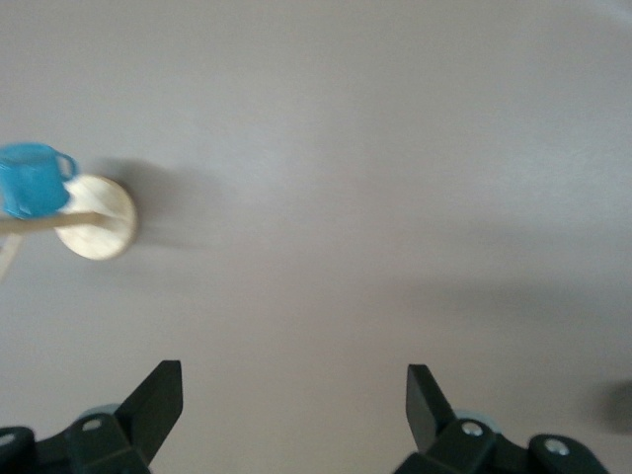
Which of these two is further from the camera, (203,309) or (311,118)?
(203,309)

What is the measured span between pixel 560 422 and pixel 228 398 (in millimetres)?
509

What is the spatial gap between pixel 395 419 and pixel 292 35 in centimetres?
59.0

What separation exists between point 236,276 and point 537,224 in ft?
1.45

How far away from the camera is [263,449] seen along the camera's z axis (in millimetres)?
625

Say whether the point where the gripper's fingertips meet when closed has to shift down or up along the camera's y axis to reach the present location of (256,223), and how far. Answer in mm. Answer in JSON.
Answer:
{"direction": "up", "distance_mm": 89}

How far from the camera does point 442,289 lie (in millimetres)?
557

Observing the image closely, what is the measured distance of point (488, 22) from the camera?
50.4cm

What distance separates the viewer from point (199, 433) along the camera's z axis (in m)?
0.64

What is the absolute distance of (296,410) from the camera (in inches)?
23.97

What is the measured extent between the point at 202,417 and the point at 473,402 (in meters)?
0.43

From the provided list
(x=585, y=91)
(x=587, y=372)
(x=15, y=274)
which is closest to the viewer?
(x=585, y=91)

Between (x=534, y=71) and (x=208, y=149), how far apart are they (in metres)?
0.46

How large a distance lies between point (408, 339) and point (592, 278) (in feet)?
0.89

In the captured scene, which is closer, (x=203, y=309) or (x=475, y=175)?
(x=475, y=175)

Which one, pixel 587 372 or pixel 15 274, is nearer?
pixel 587 372

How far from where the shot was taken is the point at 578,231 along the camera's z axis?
0.53 m

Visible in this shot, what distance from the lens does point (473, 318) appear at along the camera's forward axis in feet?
1.83

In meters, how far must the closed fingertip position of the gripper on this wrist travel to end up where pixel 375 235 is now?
0.41

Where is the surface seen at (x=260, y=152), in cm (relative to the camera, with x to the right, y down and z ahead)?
(-8.6, -13.0, 56.1)

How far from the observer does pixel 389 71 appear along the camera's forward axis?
1.724 ft

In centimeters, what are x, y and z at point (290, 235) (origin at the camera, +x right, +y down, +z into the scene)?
(-4.2, -0.9, 57.2)

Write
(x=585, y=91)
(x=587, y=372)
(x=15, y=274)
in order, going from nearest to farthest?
1. (x=585, y=91)
2. (x=587, y=372)
3. (x=15, y=274)

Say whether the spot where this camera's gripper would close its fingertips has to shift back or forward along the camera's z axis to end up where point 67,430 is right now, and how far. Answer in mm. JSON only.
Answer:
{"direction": "back", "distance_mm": 53}

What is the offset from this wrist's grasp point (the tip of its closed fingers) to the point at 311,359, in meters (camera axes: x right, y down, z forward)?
(-0.001, 0.122, 0.430)

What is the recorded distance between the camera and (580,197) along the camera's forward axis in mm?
519

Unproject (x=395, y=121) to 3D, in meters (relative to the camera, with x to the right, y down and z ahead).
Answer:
(0.107, -0.167, 0.534)
